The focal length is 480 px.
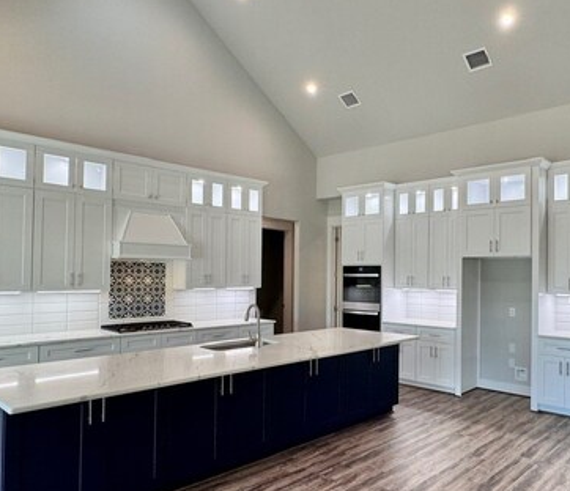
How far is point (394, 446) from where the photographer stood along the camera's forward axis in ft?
14.0

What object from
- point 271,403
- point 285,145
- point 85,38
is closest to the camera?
point 271,403

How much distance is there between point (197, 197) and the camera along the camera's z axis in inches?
251

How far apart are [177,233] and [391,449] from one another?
3.42 m

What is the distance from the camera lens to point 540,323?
18.5 ft

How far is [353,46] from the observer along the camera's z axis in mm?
6399

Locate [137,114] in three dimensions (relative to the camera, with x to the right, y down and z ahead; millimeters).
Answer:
(-1856, -1644, 6169)

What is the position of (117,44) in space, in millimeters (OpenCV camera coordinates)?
(-2035, -2423, 5976)

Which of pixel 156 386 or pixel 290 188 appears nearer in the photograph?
pixel 156 386

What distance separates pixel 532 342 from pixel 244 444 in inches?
148

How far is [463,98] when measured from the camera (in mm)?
6392

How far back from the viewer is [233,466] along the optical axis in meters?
3.66

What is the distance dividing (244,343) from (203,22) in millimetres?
4824

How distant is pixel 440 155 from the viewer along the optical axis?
23.1ft

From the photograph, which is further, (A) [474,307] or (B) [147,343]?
(A) [474,307]

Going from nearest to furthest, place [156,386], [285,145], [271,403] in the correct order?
[156,386] → [271,403] → [285,145]

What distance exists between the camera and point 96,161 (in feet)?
17.6

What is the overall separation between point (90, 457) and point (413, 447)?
2.77 m

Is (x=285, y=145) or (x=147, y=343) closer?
(x=147, y=343)

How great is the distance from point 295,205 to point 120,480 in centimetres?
584

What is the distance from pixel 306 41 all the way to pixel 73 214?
149 inches

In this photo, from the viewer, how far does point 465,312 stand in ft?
20.8

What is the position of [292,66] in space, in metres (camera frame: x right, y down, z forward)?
(0.10, -2.56, 7.08)
